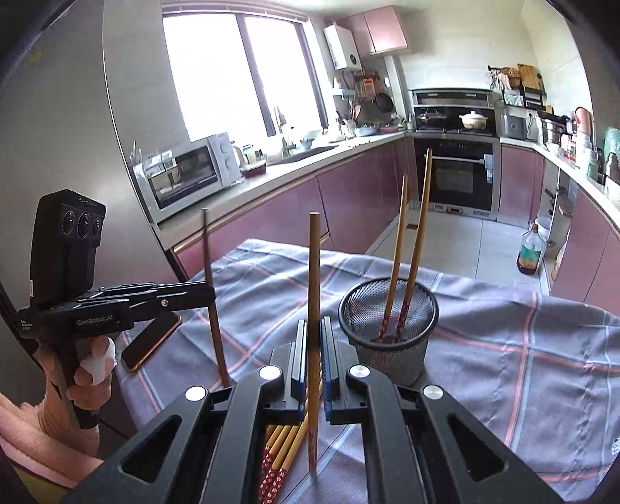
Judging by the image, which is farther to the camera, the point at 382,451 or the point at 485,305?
the point at 485,305

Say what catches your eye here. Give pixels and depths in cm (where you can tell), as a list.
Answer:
- mesh cup (390, 340)
- cloth-covered counter (503, 349): 20.7 cm

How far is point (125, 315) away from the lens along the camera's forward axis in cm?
11.3

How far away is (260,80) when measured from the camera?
1.410m

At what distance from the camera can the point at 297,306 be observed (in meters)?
0.376

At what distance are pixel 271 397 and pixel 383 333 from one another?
0.179 metres

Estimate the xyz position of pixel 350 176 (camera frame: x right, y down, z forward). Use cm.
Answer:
(22.7, -54.5, 132.4)

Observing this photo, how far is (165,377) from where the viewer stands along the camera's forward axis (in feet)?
0.960

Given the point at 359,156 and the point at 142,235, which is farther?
the point at 359,156

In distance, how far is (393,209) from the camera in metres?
1.943

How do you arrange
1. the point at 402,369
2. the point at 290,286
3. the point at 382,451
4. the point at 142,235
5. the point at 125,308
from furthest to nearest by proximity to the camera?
the point at 142,235
the point at 290,286
the point at 402,369
the point at 125,308
the point at 382,451

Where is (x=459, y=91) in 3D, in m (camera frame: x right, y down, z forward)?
(1.510, -1.810, 1.562)

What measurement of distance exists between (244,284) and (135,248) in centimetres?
32.6

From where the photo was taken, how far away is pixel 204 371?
294mm

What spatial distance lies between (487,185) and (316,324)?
233.1 centimetres

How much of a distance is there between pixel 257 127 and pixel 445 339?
71.77 inches

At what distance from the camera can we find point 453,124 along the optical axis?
1.684 m

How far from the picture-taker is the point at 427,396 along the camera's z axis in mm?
61
